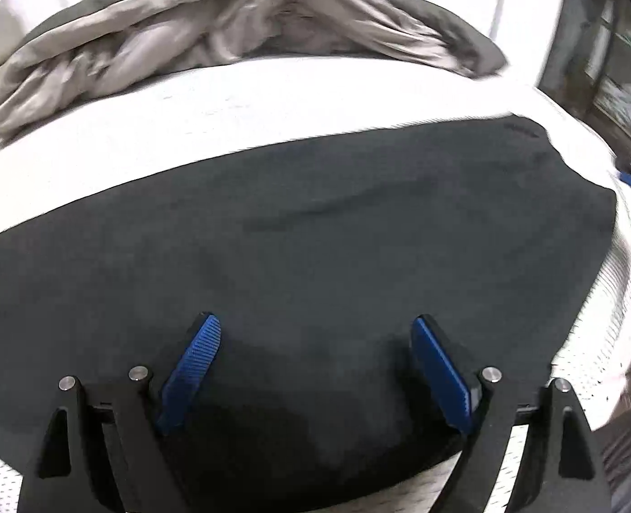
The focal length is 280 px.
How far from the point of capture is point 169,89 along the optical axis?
18.94 inches

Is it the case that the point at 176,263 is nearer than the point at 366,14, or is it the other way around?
the point at 176,263

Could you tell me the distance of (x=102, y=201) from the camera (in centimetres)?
25.5

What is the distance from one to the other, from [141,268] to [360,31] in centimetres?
81.7

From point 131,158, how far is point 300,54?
61.4cm

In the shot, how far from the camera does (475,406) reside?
65 millimetres

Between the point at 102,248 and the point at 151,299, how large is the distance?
0.302ft

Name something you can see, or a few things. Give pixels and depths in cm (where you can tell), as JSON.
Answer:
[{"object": "black pants", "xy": [322, 246]}, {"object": "white mesh-patterned mattress", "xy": [241, 106]}, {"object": "crumpled grey blanket", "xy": [241, 34], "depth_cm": 52.1}]

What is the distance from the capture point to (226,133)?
38.2 cm

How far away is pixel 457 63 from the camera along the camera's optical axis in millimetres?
742

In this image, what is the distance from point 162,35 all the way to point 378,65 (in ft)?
1.97

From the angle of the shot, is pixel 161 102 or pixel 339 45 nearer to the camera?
pixel 161 102

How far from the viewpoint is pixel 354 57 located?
2.308 feet

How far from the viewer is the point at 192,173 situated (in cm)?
28.6

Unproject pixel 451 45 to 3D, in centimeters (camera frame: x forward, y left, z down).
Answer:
(71.5, -50.0, -76.7)

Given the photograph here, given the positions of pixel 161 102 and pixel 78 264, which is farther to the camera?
pixel 161 102

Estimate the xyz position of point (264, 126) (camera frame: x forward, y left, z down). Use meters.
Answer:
(0.403, 0.081, -0.203)

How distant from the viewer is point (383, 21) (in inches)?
22.61
